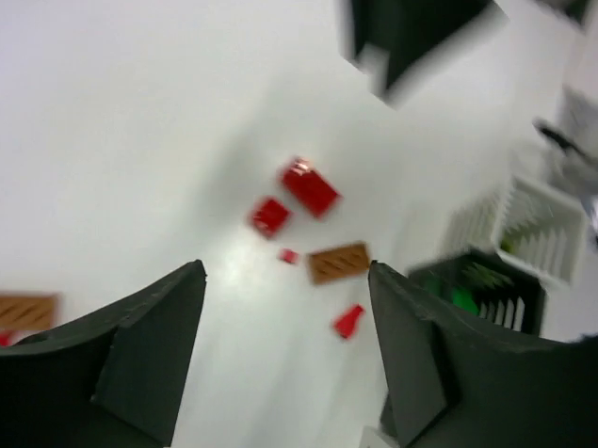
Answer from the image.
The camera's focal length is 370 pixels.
Query: Estimate how far from the lens pixel (493, 424) is.
Result: approximately 6 cm
Query: distance camera pixel (215, 200)
Result: approximately 39 cm
Query: Quick sanity check: pixel (179, 87) more than 20 cm out from the camera? Answer yes or no.
Result: yes
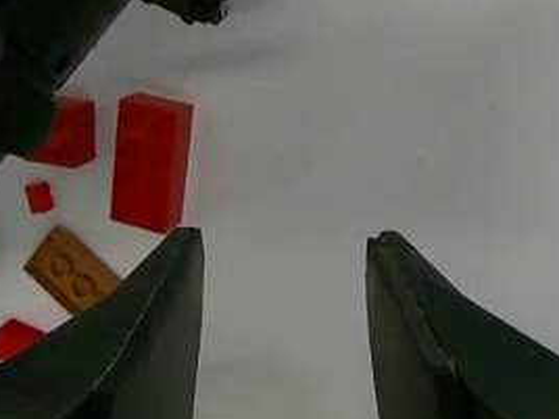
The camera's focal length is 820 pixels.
Query: Estimate how far from the lens pixel (393, 328) is.
Result: approximately 11 cm
Query: distance camera pixel (157, 297)
Result: approximately 11 cm
Query: Quick sanity check: pixel (532, 324) more than 85 cm out from the camera? Answer yes or no.
Result: no
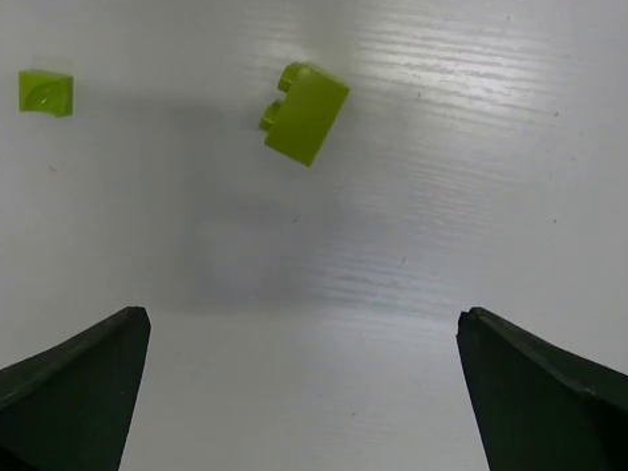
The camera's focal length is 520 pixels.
Query: Estimate how far from the lens pixel (189, 191) is.
Result: approximately 23 cm
Query: distance camera pixel (11, 49)
Result: approximately 21 cm
Query: Quick sanity check: pixel (312, 183) more than 60 cm out from the camera? Answer yes or no.
Result: no
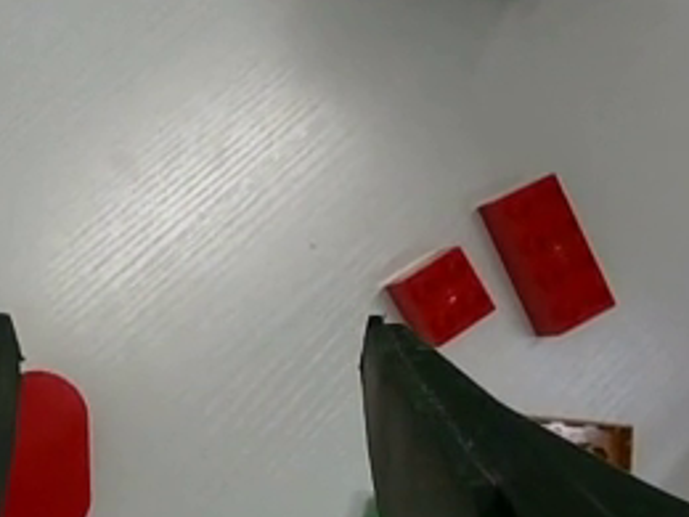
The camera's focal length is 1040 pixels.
Query: Estimate how far from the lens pixel (687, 54) is.
Result: approximately 51 cm
Query: distance camera pixel (279, 425)
Result: approximately 43 cm
Query: Quick sanity check: pixel (184, 261) more than 60 cm out from the camera? Answer yes or no.
Result: no
